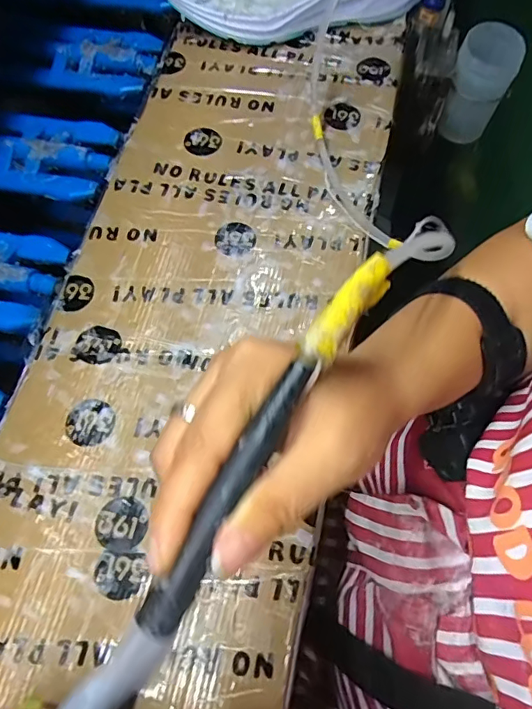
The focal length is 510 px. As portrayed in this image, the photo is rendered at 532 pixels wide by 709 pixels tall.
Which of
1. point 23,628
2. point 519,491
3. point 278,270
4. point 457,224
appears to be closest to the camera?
point 519,491

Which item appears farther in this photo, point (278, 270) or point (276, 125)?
point (276, 125)

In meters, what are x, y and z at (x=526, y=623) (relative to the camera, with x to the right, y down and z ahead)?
(0.102, 0.106, 0.194)

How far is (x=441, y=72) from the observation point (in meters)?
0.593

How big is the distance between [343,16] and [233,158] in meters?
0.209

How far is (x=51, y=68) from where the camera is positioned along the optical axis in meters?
0.569

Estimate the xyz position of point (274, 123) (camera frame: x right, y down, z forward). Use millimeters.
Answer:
(8, -218, 472)

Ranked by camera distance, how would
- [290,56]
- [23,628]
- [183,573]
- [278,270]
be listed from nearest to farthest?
[183,573], [23,628], [278,270], [290,56]

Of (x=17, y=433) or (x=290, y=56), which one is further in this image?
(x=290, y=56)

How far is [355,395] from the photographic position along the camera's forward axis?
0.619ft

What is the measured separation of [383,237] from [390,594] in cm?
26.3

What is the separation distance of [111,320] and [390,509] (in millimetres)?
250

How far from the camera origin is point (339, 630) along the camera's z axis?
0.375m

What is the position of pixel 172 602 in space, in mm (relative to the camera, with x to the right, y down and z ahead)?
(-30, 79, 167)

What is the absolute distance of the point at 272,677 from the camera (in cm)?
30.7

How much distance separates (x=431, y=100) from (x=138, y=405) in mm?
521

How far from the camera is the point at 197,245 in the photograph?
0.423 meters

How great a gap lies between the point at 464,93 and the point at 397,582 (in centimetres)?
58.1

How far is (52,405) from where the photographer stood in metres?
0.378

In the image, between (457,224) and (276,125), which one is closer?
(276,125)

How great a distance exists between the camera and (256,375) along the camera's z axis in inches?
6.96

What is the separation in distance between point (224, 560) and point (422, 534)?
20.5cm

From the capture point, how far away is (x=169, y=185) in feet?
1.471
